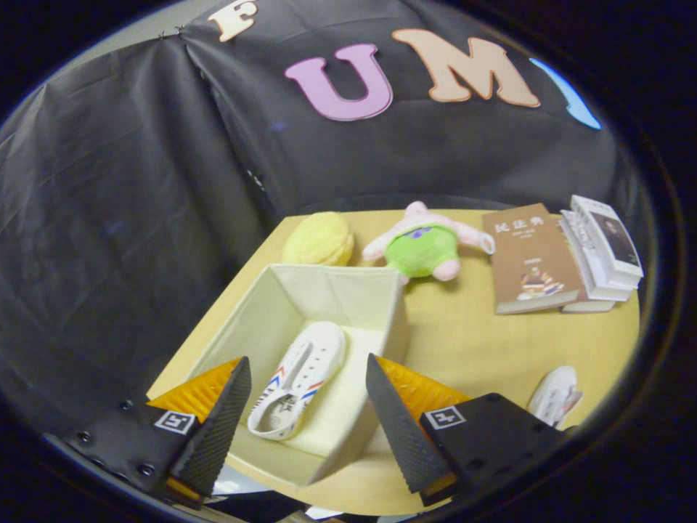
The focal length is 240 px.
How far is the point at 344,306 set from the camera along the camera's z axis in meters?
0.354

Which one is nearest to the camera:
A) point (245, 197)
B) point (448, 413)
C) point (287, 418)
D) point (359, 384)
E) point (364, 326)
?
point (448, 413)

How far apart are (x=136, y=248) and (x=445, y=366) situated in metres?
0.808

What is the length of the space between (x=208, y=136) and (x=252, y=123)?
0.564ft

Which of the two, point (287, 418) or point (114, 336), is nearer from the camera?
point (287, 418)

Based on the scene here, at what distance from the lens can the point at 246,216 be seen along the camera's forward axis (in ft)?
2.698

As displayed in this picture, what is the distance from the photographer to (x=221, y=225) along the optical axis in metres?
0.750

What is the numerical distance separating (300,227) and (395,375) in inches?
19.61

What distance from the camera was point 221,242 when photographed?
75.6cm

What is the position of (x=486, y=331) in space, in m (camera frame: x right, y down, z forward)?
(0.237, 0.128, 0.336)

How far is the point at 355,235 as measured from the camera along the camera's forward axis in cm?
63.5

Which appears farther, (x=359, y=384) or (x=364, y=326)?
(x=364, y=326)

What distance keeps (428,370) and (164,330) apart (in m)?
0.733

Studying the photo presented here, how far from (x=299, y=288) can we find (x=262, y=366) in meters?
0.153

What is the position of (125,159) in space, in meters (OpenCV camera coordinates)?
(-0.631, -0.369, 0.401)

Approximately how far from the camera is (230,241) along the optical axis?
2.579 feet

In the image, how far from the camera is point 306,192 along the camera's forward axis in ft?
2.913

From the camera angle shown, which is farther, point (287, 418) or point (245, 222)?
point (245, 222)

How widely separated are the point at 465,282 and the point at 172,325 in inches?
31.99

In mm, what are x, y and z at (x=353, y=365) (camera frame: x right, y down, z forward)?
(13, 185, 343)

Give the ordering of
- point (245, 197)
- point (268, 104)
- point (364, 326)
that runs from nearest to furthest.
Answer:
point (364, 326) < point (268, 104) < point (245, 197)

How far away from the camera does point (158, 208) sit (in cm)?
53.4

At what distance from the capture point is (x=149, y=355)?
48.8cm
